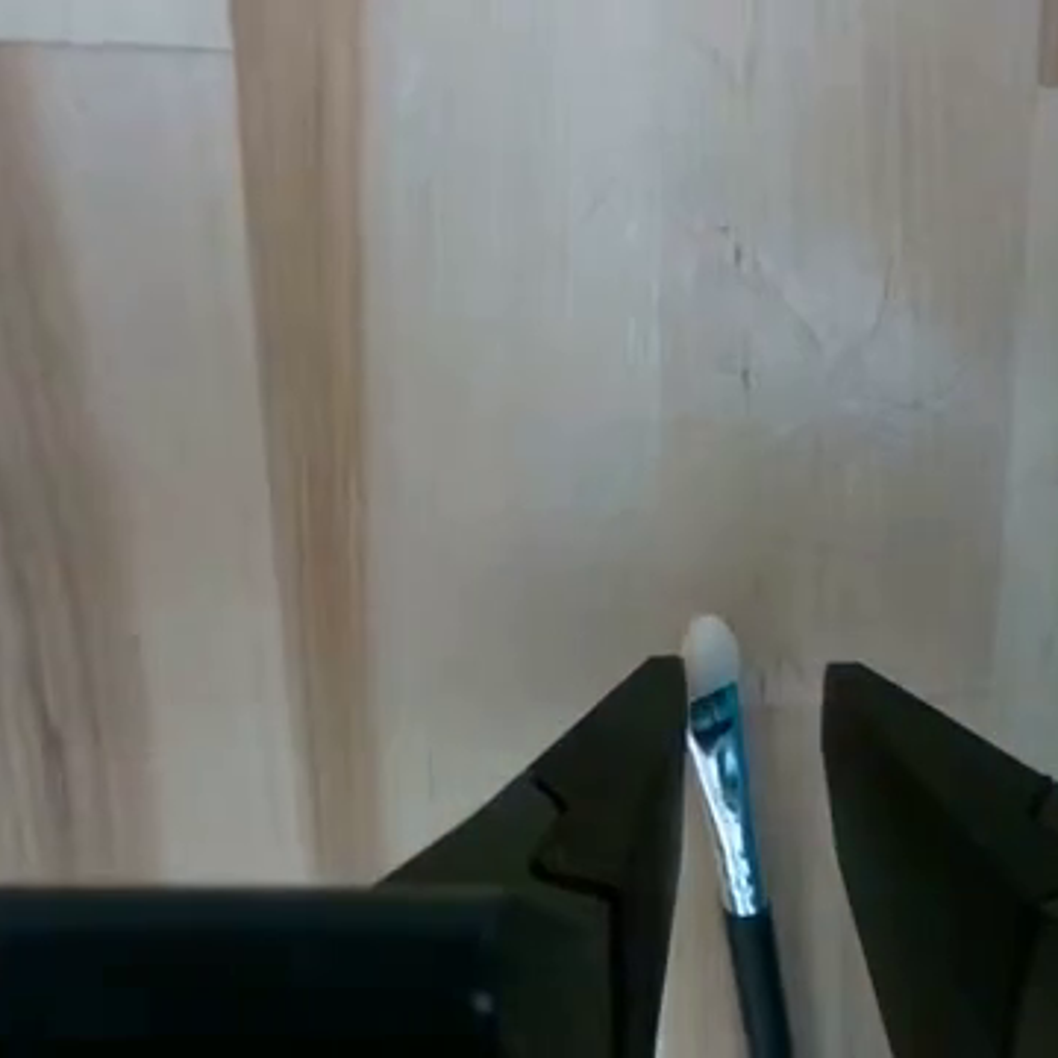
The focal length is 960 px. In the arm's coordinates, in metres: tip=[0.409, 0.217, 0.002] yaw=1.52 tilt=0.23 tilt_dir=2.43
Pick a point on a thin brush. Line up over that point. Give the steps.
Thin brush: pixel (727, 794)
Where the gripper would land: (744, 674)
Error right in the picture ~ -0.002 m
Error up in the picture ~ -0.015 m
Picture right, in the arm's axes = (cos(yaw), sin(yaw)) = (cos(1.52), sin(1.52)) = (0.051, 0.999)
Picture up, in the arm's axes = (-sin(yaw), cos(yaw)) = (-0.999, 0.051)
Move = error right * picture right + error up * picture up = -0.002 * (0.051, 0.999) + (-0.015) * (-0.999, 0.051) = (0.015, -0.003) m
New position = tip + move = (0.409, 0.217) + (0.015, -0.003) = (0.424, 0.214) m
Distance to move = sqrt(0.015**2 + (-0.003)**2) = 0.015 m
Lined up to begin with (within 0.02 m)? 0.015 < 0.02, so yes
